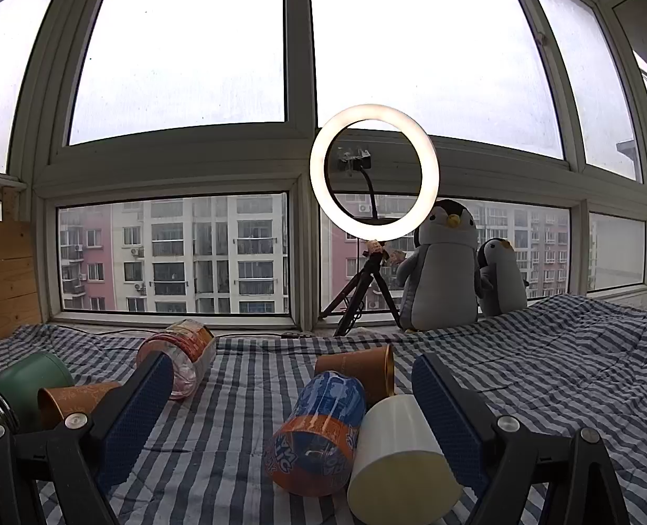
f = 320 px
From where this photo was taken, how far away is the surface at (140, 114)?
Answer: It's 64.0 cm away.
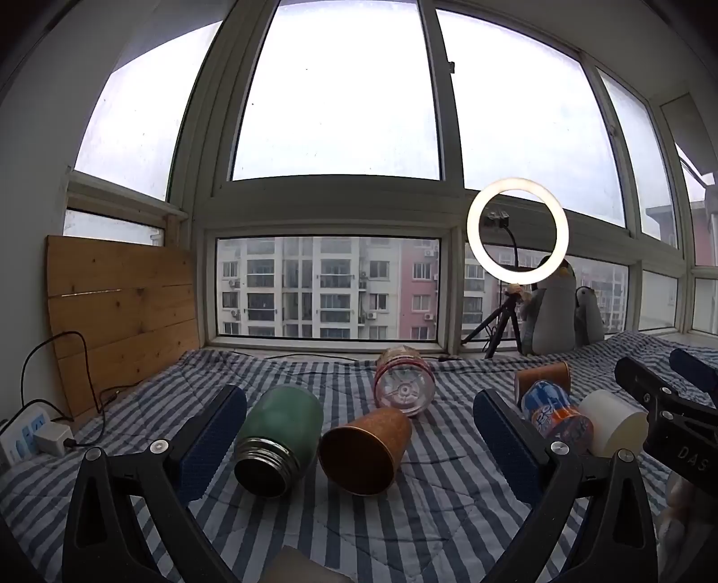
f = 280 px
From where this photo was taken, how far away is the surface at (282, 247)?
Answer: It's 71.7 cm away.
